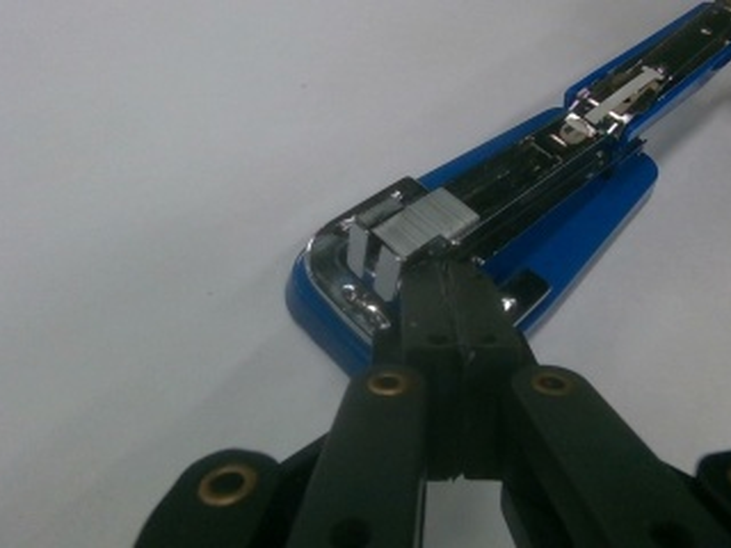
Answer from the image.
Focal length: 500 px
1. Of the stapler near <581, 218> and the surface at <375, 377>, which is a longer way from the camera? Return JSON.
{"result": "stapler near <581, 218>"}
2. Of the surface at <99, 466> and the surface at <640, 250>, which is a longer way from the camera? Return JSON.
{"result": "surface at <640, 250>"}
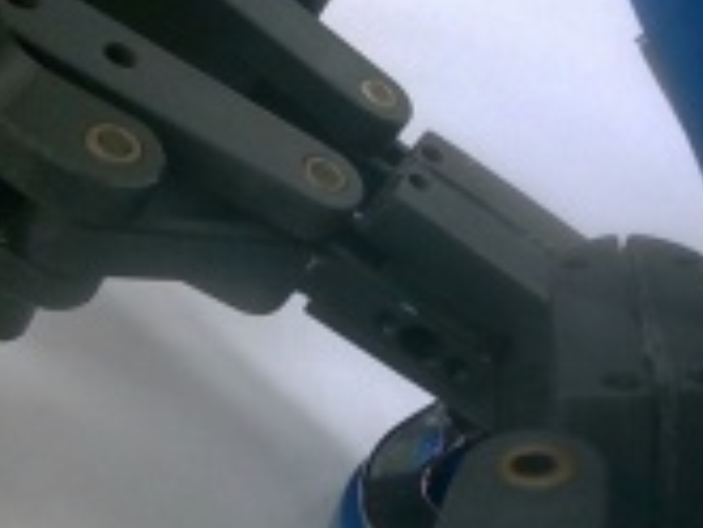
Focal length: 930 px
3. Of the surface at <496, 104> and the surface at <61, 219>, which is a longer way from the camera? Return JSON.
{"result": "surface at <496, 104>"}
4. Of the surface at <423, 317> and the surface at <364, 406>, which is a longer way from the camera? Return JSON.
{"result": "surface at <364, 406>"}
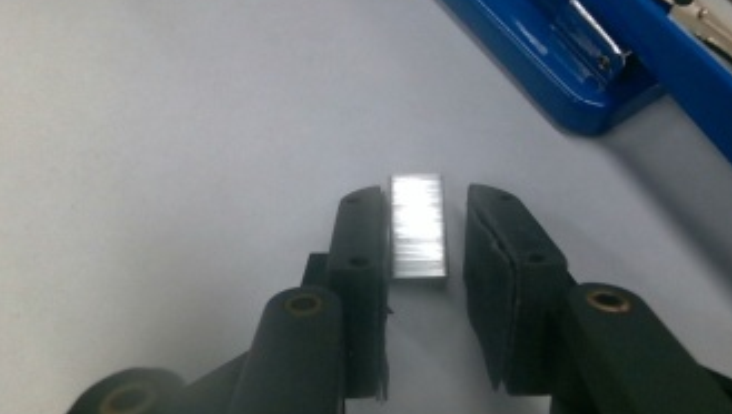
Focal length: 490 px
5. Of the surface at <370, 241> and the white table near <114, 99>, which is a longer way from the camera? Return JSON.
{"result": "white table near <114, 99>"}
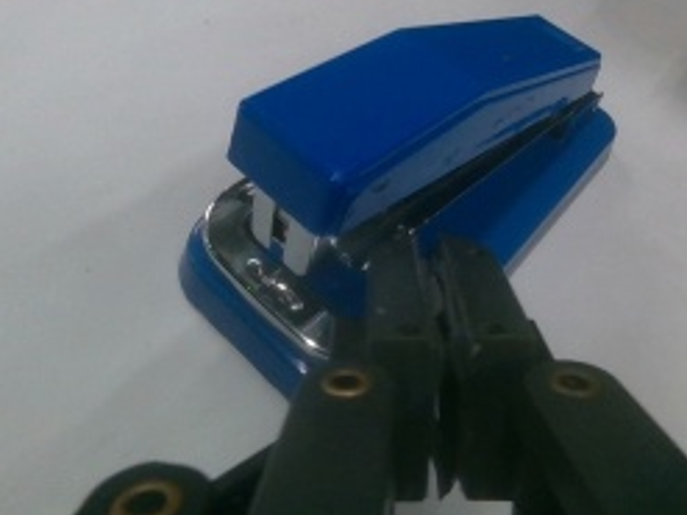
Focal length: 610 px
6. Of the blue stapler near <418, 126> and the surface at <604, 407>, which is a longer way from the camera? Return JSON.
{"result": "blue stapler near <418, 126>"}
